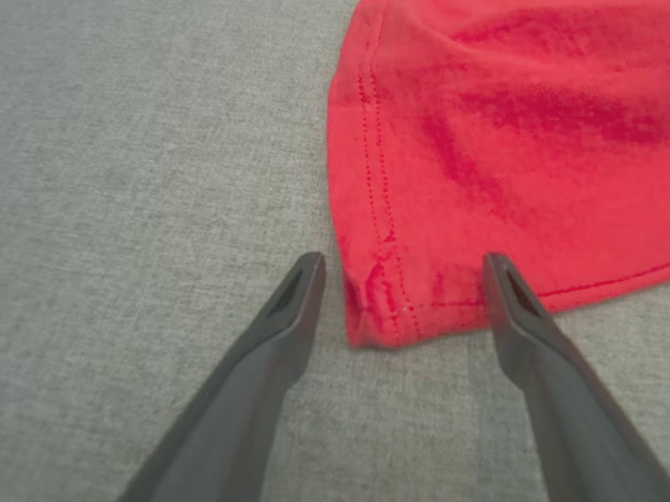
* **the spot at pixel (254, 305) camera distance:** 11 cm.
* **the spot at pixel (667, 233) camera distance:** 11 cm.
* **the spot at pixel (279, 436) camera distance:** 9 cm.
